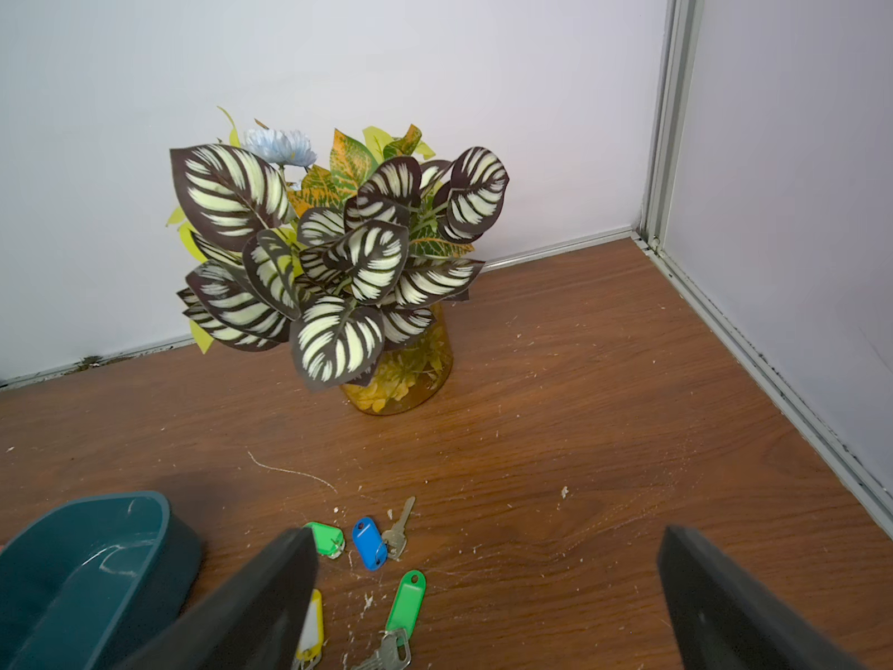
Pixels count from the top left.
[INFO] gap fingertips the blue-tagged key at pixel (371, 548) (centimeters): 29
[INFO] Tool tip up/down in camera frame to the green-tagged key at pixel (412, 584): down
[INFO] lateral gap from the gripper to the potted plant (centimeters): 9 left
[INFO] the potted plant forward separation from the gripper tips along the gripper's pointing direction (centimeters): 17
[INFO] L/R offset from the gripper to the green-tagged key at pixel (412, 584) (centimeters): 5 left
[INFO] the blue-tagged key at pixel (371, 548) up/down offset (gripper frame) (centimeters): 22 down
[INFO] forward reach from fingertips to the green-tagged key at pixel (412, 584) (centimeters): 13
